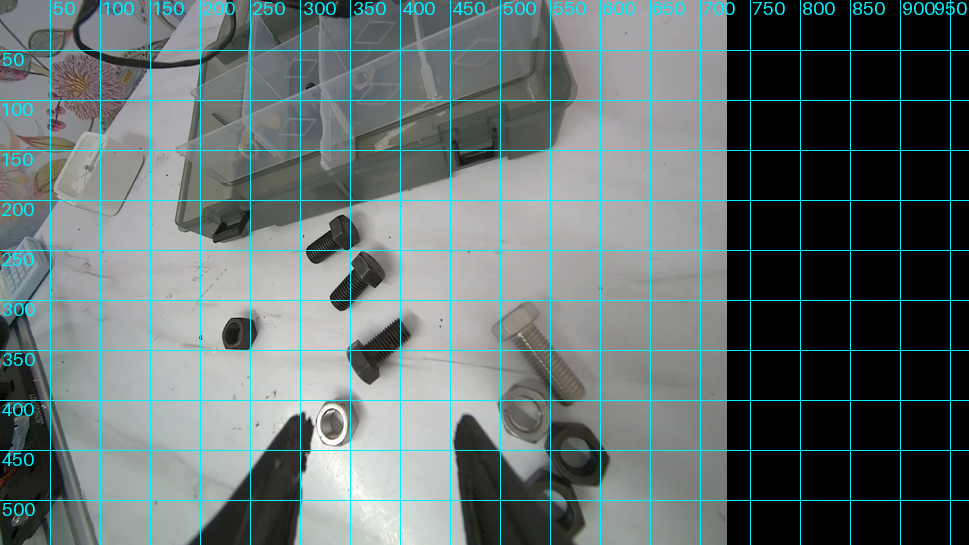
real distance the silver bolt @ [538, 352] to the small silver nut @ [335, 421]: 14 centimetres
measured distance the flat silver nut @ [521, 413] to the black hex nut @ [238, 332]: 22 centimetres
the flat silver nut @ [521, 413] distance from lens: 17 centimetres
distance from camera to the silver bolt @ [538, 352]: 16 centimetres
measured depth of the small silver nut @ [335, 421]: 21 centimetres
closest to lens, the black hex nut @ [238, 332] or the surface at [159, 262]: The black hex nut @ [238, 332]
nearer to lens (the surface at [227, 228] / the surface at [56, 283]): The surface at [227, 228]
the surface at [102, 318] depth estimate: 36 centimetres
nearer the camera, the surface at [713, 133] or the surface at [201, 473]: The surface at [713, 133]
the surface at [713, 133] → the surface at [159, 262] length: 46 centimetres
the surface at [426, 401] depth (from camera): 19 centimetres
